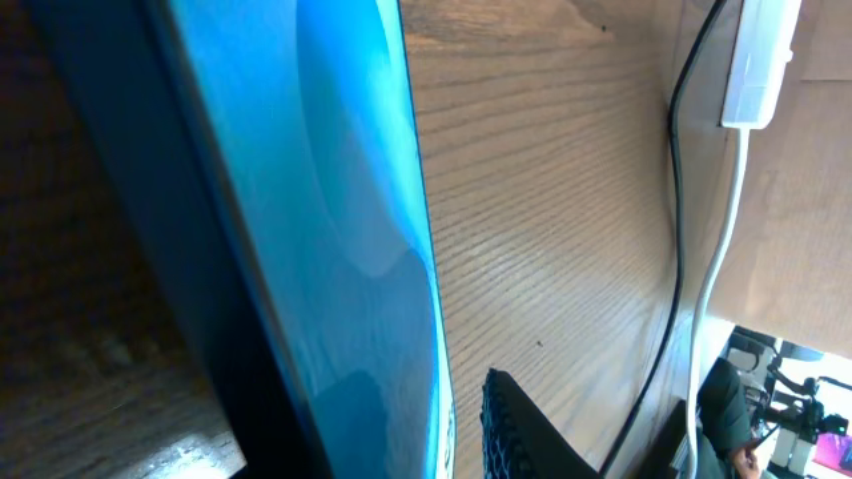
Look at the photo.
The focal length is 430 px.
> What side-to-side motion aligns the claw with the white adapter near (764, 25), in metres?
right by 0.222
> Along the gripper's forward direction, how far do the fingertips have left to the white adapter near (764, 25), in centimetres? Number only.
24.7
